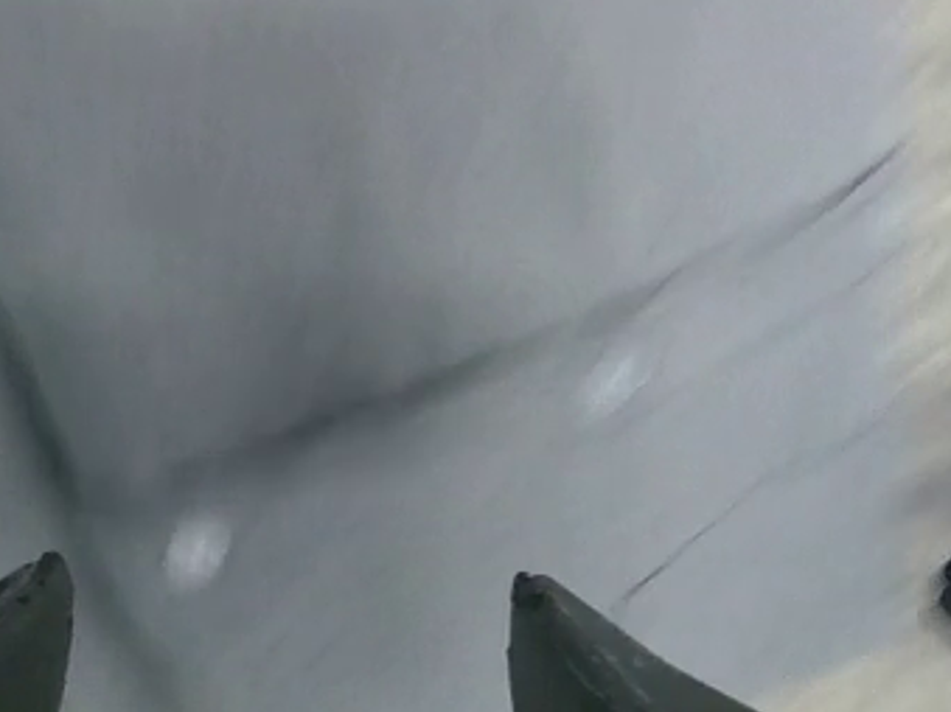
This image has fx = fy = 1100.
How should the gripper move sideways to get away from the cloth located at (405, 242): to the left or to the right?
Left

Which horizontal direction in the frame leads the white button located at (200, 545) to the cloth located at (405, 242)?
Right

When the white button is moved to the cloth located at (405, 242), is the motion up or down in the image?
Up

